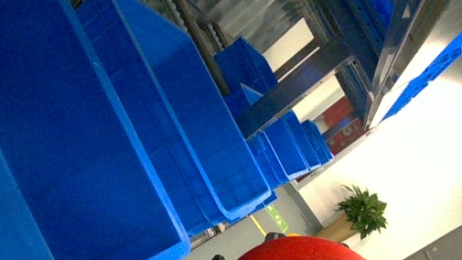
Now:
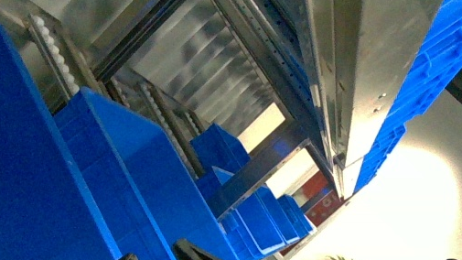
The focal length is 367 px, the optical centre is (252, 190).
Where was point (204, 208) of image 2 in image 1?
[231, 128]
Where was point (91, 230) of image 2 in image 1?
[123, 142]
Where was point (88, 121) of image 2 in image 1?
[111, 19]
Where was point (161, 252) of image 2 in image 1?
[193, 171]
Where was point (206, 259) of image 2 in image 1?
moved
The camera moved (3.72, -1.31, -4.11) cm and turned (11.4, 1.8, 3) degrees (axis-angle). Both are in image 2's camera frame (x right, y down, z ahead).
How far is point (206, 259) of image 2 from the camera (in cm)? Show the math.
Match in image 1: it moved, so can't triangulate
Estimated depth ≈ 20.8 cm
